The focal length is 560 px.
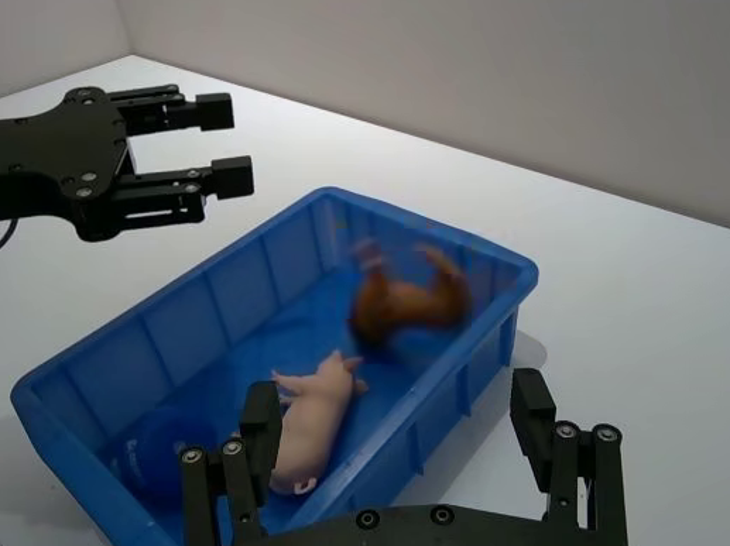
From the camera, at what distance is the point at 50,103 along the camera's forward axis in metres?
0.791

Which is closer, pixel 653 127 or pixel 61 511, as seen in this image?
pixel 61 511

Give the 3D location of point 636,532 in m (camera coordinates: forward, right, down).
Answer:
(0.271, 0.133, 0.127)

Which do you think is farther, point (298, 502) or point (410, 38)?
point (410, 38)

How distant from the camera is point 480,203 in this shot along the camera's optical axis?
1.653 feet

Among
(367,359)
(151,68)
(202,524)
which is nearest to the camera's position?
(202,524)

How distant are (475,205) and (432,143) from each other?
128 millimetres

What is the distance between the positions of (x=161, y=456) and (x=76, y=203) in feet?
0.447

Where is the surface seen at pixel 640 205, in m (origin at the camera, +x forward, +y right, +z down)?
(0.476, 0.240, -0.059)

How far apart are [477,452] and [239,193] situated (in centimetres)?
19.1

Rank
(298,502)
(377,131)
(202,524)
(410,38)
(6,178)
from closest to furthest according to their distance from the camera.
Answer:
(202,524) → (6,178) → (298,502) → (410,38) → (377,131)

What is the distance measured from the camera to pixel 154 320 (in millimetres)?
333

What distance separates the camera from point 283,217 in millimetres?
386

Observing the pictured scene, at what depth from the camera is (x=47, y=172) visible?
9.10 inches

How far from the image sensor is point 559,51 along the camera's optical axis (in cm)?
46.6

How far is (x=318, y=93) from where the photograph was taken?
2.264 ft

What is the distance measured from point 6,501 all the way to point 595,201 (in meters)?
0.482

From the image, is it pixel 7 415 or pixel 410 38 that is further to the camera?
pixel 410 38

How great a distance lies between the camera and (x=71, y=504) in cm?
31.6

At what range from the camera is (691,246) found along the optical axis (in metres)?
0.429

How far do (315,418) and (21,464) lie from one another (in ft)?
0.614

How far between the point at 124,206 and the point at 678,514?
0.300 meters

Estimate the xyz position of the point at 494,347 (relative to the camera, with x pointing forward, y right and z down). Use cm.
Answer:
(32.8, 7.7, 4.4)
